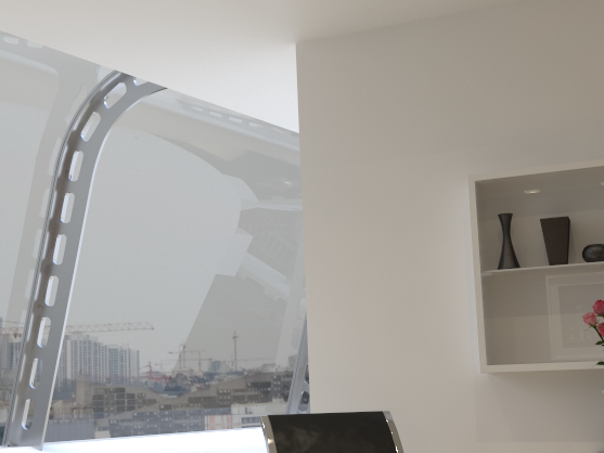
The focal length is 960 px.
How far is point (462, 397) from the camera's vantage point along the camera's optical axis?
4.61 m

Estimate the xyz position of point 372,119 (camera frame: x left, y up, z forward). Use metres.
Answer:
(-0.36, 0.54, 4.98)

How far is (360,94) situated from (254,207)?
361 centimetres

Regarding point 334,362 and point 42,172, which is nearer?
point 334,362

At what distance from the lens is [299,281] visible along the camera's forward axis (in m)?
9.29

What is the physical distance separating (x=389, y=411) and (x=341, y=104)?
62.6 inches

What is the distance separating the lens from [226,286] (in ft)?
27.5

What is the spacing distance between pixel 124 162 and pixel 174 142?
1.55 ft

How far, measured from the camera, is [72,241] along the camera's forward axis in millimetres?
6540

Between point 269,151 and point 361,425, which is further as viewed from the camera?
point 269,151

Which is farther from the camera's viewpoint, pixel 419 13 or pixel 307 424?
pixel 419 13

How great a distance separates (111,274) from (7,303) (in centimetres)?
97

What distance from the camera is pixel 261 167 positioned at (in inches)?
329

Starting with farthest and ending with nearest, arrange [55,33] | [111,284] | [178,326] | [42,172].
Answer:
[178,326], [111,284], [42,172], [55,33]

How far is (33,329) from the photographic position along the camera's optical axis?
6.64m

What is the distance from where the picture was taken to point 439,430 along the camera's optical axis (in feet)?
15.2

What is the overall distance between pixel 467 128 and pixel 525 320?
3.29 feet

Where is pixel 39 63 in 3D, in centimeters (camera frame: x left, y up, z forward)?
(166, 103, 602)

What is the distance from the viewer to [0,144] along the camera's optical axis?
20.4 feet

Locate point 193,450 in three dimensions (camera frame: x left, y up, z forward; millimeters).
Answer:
(857, -1773, 7512)

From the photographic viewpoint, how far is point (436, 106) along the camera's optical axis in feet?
16.0

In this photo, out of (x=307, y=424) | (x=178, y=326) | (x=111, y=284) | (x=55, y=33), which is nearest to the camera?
(x=307, y=424)

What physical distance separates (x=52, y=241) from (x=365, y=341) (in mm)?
2806
